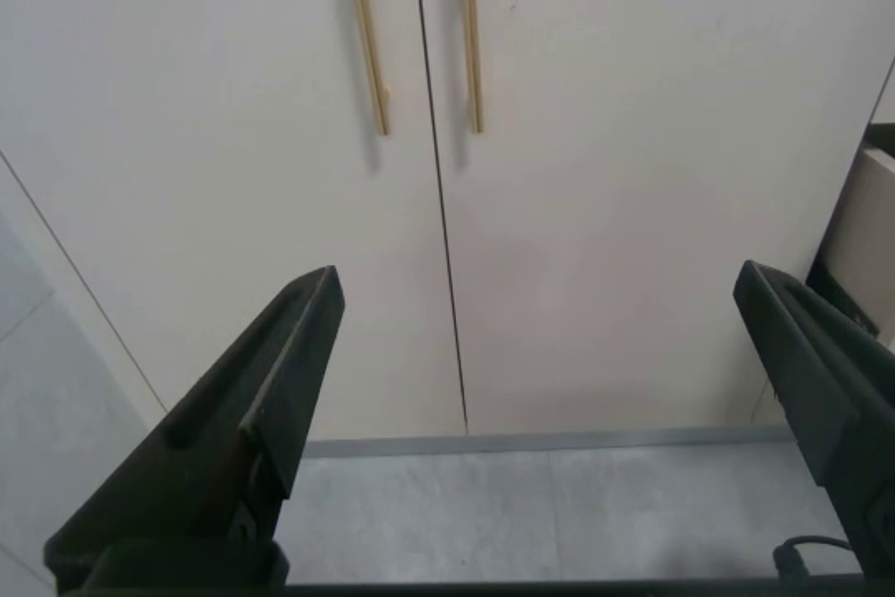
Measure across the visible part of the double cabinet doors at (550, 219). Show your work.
Actual size ≈ 78.1 cm
Edges: (45, 219), (827, 219)
Apparent size = 827 - 45 = 782 px
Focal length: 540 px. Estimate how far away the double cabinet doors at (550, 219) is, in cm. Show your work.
Depth = focal length × actual size / apparent size = 540 × 78.1 / 782 = 53.9 cm
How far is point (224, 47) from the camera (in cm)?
42.0
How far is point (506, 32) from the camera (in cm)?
42.6
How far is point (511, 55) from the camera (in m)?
0.438
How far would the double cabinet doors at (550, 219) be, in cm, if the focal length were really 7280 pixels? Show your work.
Depth = focal length × actual size / apparent size = 7280 × 78.1 / 782 = 727.1 cm
